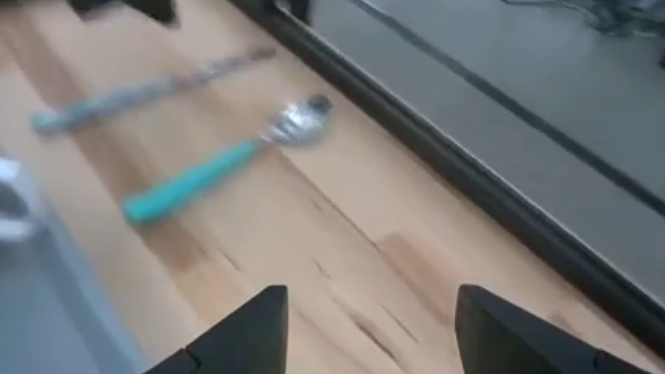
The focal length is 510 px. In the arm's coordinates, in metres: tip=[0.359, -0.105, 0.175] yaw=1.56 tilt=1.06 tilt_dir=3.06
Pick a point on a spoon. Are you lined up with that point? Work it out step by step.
Spoon: at (296, 128)
Spot straight below the gripper: below the image
Error right in the image ≈ -0.010 m
Error up in the image ≈ 0.271 m
Image right, in the arm's axes = (cos(yaw), sin(yaw)) = (cos(1.56), sin(1.56)) = (0.011, 1.000)
Image up, in the arm's axes = (-sin(yaw), cos(yaw)) = (-1.000, 0.011)
Move = error right × image right + error up × image up = -0.010 × (0.011, 1.000) + 0.271 × (-1.000, 0.011) = (-0.271, -0.007) m
New position = tip + move = (0.359, -0.105) + (-0.271, -0.007) = (0.088, -0.112) m
Distance to move = √((-0.271)² + (-0.007)²) = 0.271 m
Lined up (within 0.02 m)? 0.271 ≥ 0.02, so no
